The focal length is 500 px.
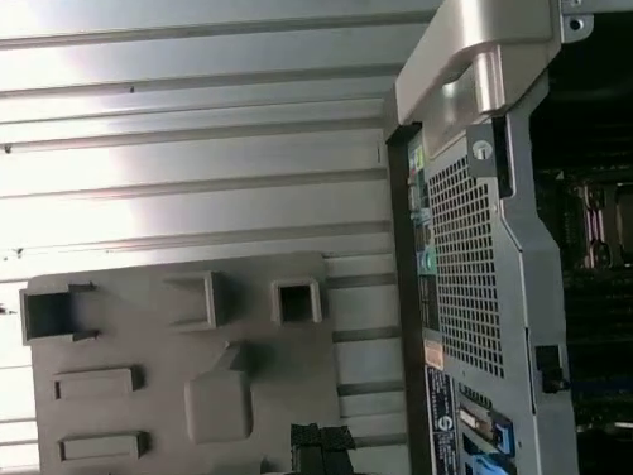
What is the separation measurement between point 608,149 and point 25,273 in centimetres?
43.8

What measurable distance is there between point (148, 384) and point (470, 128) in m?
0.272

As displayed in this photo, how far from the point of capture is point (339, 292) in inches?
14.69

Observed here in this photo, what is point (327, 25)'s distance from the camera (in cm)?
39.0

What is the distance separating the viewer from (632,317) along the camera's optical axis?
368mm

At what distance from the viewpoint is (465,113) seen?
9.92 inches

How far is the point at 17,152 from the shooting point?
366 millimetres

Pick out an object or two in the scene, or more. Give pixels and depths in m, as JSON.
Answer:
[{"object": "case", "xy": [475, 263], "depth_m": 0.260}, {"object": "fixture", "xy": [139, 353], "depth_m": 0.350}]

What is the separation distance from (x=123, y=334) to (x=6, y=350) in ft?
0.294

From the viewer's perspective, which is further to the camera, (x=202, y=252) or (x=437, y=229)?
(x=202, y=252)

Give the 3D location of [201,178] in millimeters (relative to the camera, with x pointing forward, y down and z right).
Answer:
(372, -44, -86)

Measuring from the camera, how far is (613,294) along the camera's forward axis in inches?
14.49

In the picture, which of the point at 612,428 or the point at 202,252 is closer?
the point at 612,428

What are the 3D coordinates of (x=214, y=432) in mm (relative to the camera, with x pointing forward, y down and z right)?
(219, 88, -46)

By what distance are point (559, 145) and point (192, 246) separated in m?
0.278

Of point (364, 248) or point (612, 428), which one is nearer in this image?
point (612, 428)

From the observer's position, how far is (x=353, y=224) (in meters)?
0.379

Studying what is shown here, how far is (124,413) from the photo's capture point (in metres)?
0.345
